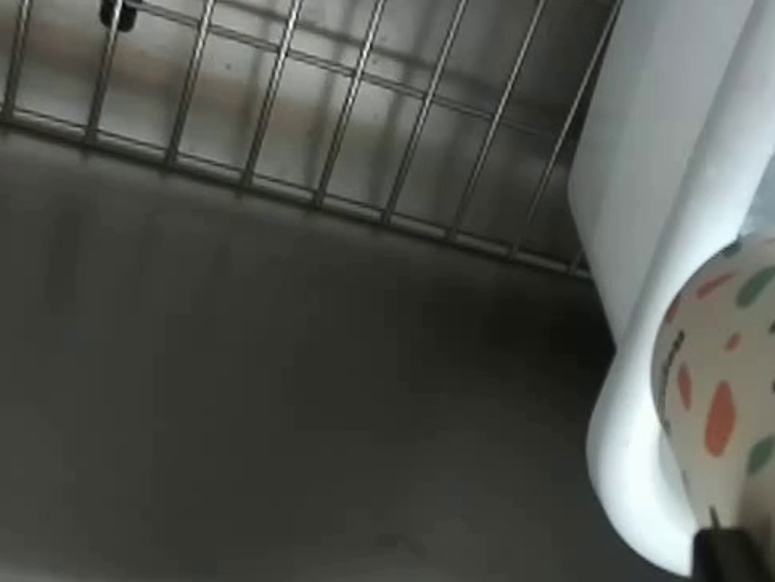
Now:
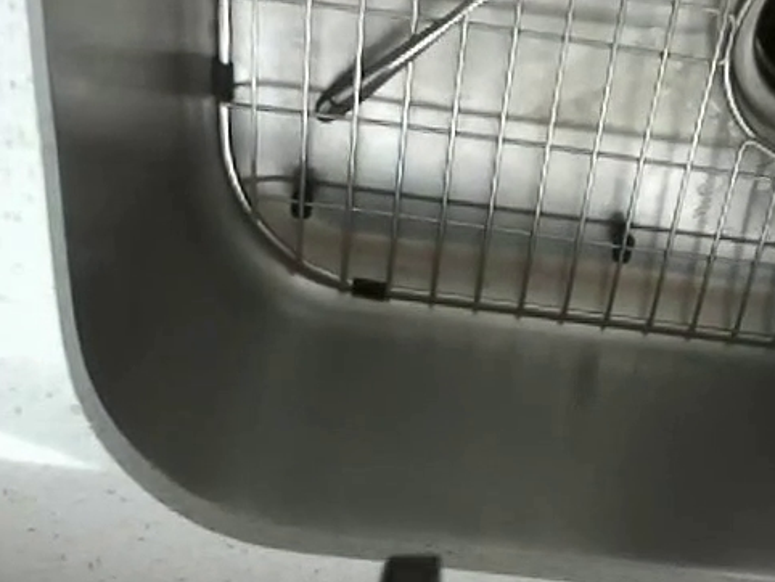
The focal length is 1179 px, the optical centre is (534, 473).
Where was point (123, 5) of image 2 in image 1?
out of view
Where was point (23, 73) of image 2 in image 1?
out of view
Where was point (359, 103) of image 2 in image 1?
out of view
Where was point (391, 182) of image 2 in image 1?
out of view
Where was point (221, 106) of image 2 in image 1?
out of view
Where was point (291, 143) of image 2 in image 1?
out of view
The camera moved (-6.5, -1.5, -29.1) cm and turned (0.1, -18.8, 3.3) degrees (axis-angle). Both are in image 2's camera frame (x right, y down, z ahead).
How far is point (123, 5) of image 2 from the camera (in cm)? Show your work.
Match in image 1: out of view, so can't triangulate
Estimated depth ≈ 50.1 cm
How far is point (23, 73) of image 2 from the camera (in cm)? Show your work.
Match in image 1: out of view, so can't triangulate
Estimated depth ≈ 41.6 cm
